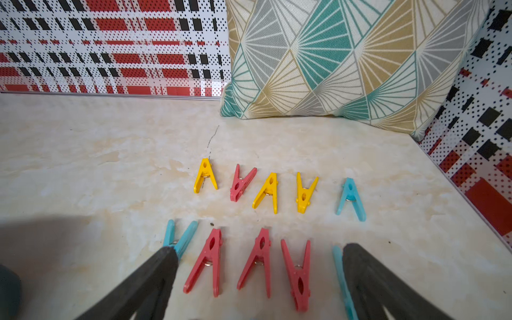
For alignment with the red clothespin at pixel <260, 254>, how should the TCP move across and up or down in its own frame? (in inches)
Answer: It's 0.1 inches right and 2.7 inches down in the gripper's frame.
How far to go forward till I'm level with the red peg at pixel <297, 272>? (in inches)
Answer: 1.6 inches.
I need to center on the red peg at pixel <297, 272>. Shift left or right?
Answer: Right, judging by the image.
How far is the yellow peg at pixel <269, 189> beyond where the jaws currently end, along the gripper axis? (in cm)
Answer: Approx. 12.9 centimeters.
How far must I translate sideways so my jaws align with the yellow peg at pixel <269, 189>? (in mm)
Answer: About 15 millimeters right.
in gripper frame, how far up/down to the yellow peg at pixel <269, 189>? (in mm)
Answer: For the arm to point straight at the yellow peg at pixel <269, 189>, its up/down shift in the gripper's frame is 51 millimeters down.
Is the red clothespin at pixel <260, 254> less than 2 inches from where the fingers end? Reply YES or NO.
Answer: NO
